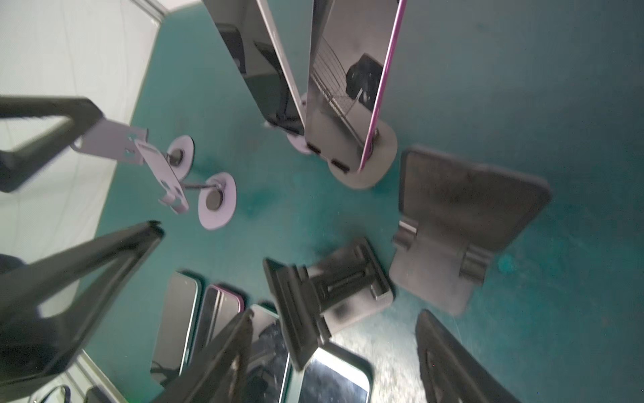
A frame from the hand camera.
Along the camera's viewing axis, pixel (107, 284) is 11.1 cm out.
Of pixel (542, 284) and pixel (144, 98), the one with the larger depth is pixel (144, 98).
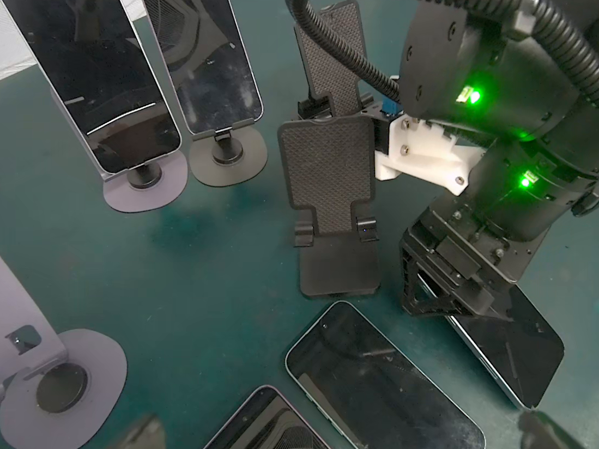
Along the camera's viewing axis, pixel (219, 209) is 37.7 cm out.
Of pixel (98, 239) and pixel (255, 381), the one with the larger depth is pixel (98, 239).
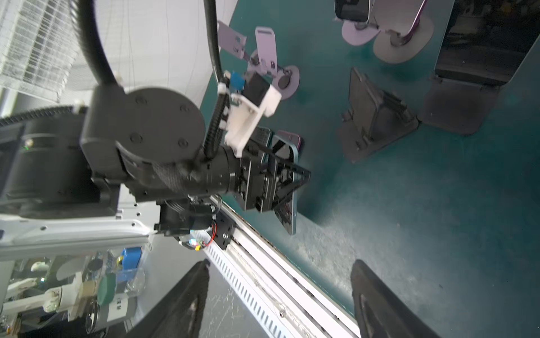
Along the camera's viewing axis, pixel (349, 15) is 32.7 cm out.
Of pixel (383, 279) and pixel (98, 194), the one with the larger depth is pixel (383, 279).
